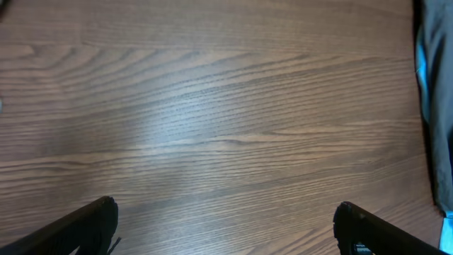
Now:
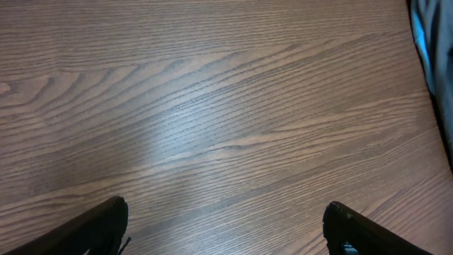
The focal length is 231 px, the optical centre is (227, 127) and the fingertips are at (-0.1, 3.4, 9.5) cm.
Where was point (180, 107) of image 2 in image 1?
[189, 95]
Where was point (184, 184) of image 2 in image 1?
[182, 169]
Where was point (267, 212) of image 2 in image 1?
[256, 208]
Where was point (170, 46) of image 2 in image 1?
[190, 37]
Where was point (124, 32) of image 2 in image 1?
[148, 18]
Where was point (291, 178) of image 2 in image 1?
[284, 179]
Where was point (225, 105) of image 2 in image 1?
[232, 100]
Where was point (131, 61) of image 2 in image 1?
[150, 45]
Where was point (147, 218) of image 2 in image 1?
[143, 196]
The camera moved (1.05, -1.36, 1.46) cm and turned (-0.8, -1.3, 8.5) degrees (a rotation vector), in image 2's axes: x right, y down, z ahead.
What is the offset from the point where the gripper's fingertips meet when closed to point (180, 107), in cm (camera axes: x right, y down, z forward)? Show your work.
Same point in image 1: (189, 95)
Lens distortion: small
Corrected for the turn = (189, 95) rotated by (0.8, 1.3, -8.5) degrees = (190, 97)
Parallax in x = 190 - 180 = 10 px
Pixels from centre = 190 - 227 = -37 px
Depth = (focal length * move right - pixels from centre * move ahead) / parallax = (231 * 1.05 - (-37) * 1.46) / 10 = (242.55 - (-54.02)) / 10 = 296.57 / 10 = 29.7 cm
Right of the camera = (x - centre x) * depth / focal length = (180 - 227) * 29.7 / 231 = -6.0 cm
Down from the camera = (y - centre y) * depth / focal length = (107 - 127) * 29.7 / 231 = -2.6 cm
Offset = (right, down, depth) - fingertips = (-6.0, -2.6, 29.7) - (-0.1, 3.4, 9.5) = (-5.9, -6.0, 20.2) cm
Between the fingers? no
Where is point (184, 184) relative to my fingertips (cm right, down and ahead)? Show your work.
Same point in image 1: (182, 169)
Lens distortion: small
Corrected for the turn = (182, 169) rotated by (0.8, 1.3, -8.5) degrees = (194, 171)
Parallax in y = 171 - 184 = -13 px
Pixels from centre = 171 - 127 = 44 px
Depth = (focal length * move down - pixels from centre * move ahead) / parallax = (231 * (-1.36) - 44 * 1.46) / (-13) = (-314.16 - 64.24) / (-13) = -378.4 / (-13) = 29.1 cm
Right of the camera = (x - centre x) * depth / focal length = (184 - 227) * 29.1 / 231 = -5.4 cm
Down from the camera = (y - centre y) * depth / focal length = (184 - 127) * 29.1 / 231 = 7.2 cm
Offset = (right, down, depth) - fingertips = (-5.4, 7.2, 29.1) - (-0.1, 3.4, 9.5) = (-5.3, 3.8, 19.6) cm
Between the fingers? no
